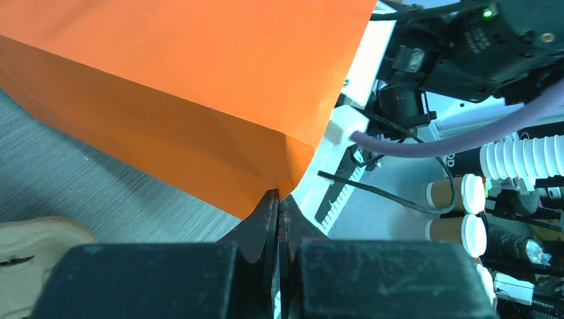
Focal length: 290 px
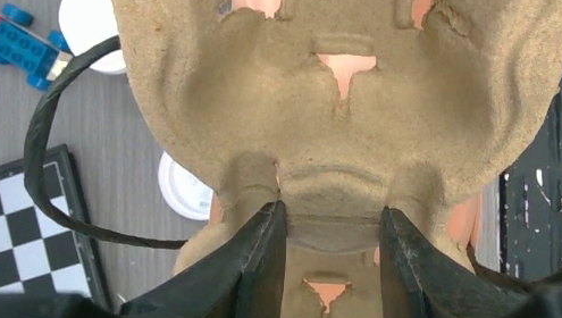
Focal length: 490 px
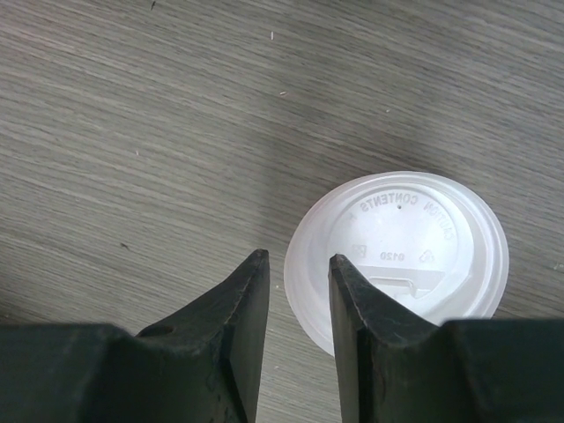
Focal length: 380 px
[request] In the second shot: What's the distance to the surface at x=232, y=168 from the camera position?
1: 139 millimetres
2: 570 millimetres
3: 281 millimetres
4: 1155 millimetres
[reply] 1
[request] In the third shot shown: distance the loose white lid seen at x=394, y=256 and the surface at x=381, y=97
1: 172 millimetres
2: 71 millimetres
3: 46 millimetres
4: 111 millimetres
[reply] 2
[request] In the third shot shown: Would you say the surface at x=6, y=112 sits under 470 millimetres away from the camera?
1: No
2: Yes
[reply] 2
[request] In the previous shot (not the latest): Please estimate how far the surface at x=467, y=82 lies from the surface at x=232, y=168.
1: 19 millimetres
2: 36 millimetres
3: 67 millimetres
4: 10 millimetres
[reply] 3
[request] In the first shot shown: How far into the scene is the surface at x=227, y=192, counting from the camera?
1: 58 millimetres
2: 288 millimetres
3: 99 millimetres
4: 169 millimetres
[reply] 4
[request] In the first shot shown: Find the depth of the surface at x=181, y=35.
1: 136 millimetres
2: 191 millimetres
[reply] 1
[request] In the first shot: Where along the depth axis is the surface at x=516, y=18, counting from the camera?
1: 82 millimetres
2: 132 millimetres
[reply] 2
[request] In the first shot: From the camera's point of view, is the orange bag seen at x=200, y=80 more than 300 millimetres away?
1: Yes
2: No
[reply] 2
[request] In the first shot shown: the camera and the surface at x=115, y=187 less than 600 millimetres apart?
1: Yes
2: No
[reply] 1
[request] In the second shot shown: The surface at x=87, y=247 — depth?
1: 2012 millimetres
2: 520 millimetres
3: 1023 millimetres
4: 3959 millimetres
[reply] 2
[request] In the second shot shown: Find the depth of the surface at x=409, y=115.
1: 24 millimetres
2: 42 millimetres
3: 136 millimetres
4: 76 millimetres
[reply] 3
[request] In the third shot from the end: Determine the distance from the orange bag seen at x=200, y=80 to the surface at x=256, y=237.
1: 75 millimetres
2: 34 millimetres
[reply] 1
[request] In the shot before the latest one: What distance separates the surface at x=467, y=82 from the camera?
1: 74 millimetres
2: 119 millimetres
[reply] 2
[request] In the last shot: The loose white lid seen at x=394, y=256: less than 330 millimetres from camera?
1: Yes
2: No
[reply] 1
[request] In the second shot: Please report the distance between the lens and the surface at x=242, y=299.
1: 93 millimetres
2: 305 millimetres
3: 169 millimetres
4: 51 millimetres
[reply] 1
